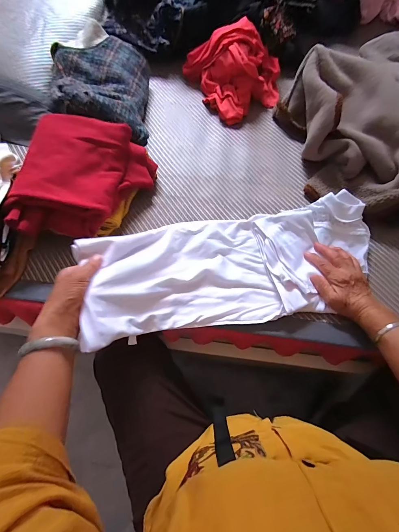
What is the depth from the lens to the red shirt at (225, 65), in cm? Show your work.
Edge pixels: (215, 29), (270, 108)
Real size across the view ≈ 25.9 cm
Size in the image = √((270 - 215)² + (108 - 29)²) = 96 px
Focal length ≈ 270 px
Depth = focal length × real size / size in the image = 270 × 25.9 / 96 = 72.8 cm
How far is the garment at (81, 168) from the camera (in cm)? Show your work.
Edge pixels: (15, 177), (156, 177)
Real size across the view ≈ 27.3 cm
Size in the image = 156 - 15 = 141 px
Depth = focal length × real size / size in the image = 270 × 27.3 / 141 = 52.3 cm
